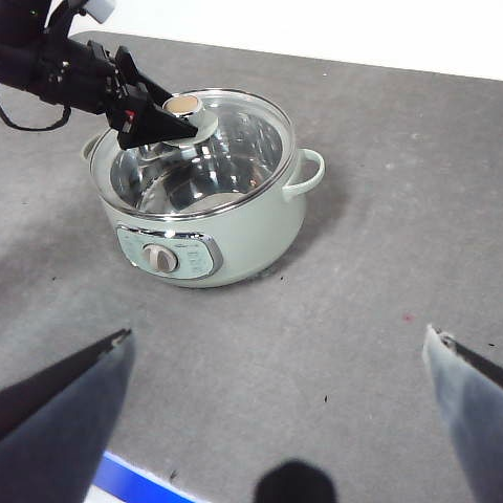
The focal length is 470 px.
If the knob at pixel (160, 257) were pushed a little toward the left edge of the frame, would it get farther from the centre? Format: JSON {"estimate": "yes"}
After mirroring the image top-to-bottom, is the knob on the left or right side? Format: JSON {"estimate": "left"}
